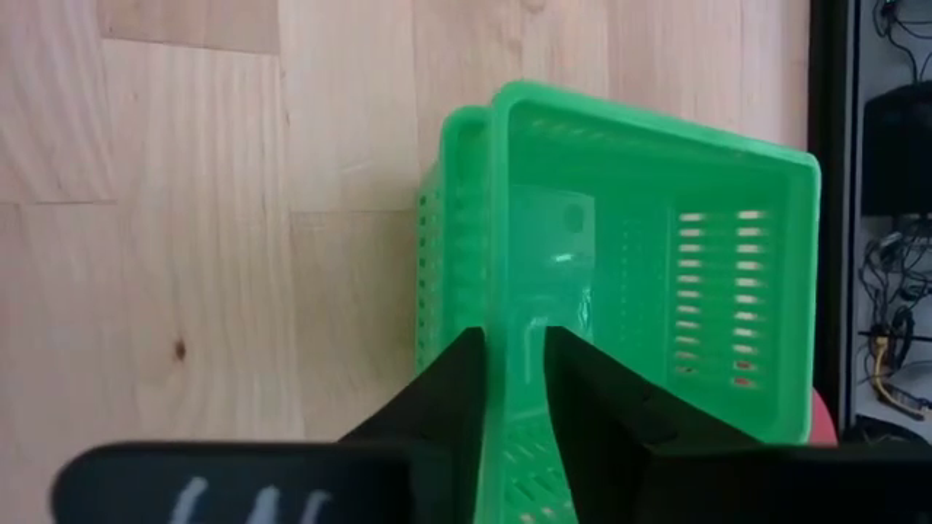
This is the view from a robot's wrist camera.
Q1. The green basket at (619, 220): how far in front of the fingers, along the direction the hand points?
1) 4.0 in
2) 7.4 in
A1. 1)

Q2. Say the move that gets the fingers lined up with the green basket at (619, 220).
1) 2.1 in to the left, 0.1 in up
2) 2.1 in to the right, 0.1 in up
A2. 2)

